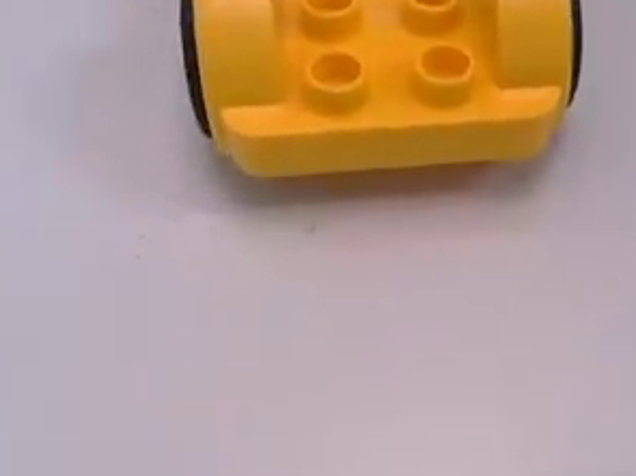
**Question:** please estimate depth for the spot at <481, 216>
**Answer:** 139 mm

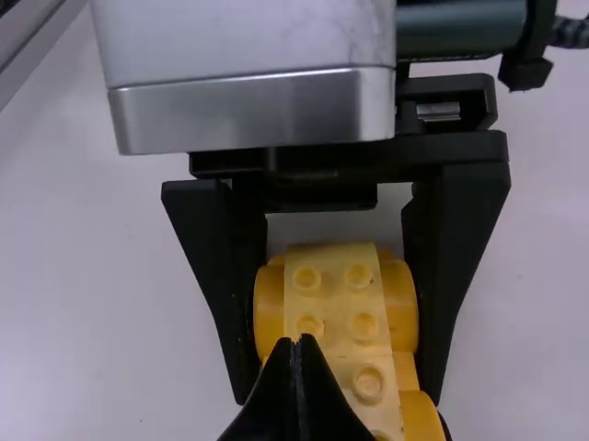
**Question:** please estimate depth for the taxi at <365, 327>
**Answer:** 105 mm

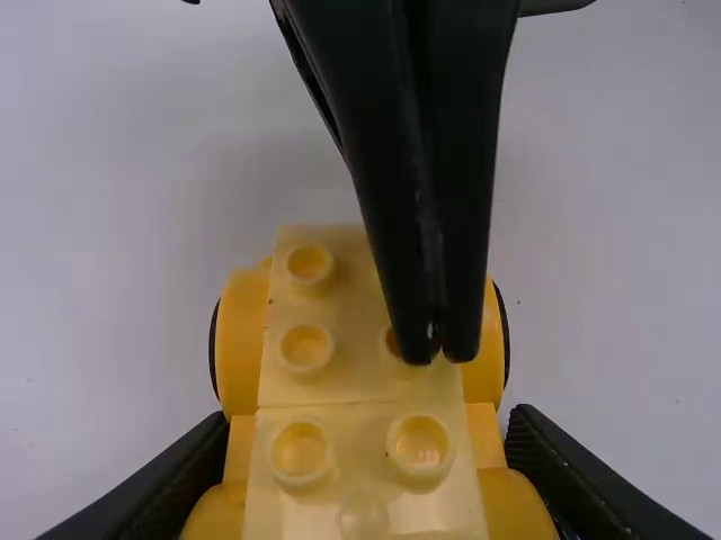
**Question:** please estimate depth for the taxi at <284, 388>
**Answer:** 70 mm

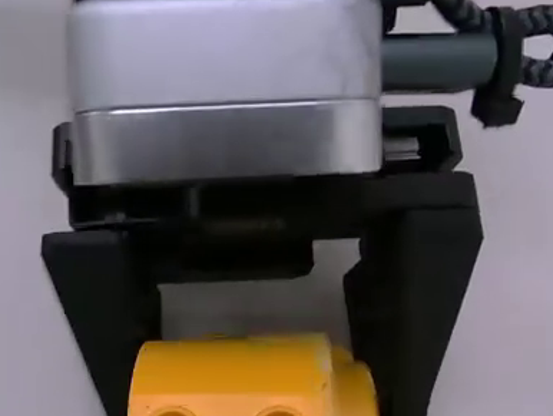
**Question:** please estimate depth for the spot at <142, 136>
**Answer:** 97 mm

